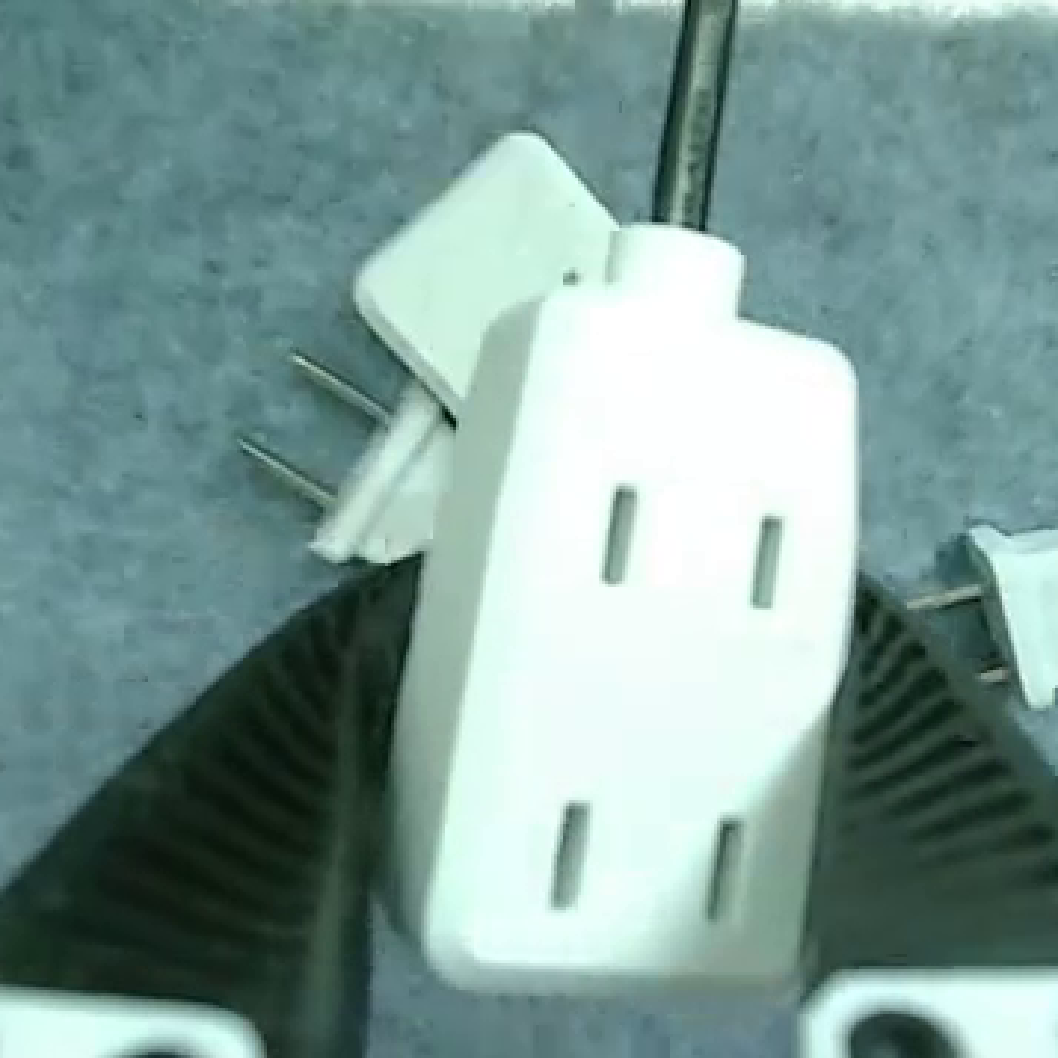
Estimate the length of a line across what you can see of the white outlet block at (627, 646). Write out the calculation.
Physical size ≈ 5.9 cm
Endpoints: (573, 991), (693, 233)
Size in pixels = √((693 − 573)² + (991 − 233)²) = 767 px
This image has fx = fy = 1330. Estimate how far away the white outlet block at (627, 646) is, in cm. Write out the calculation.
Depth = focal length × physical size ÷ size in pixels = 1330 × 5.9 ÷ 767 = 10.2 cm
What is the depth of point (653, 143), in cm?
18.6
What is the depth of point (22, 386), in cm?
17.5
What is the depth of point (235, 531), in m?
0.182
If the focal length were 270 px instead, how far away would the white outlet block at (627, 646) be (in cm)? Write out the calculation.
Depth = focal length × physical size ÷ size in pixels = 270 × 5.9 ÷ 767 = 2.1 cm
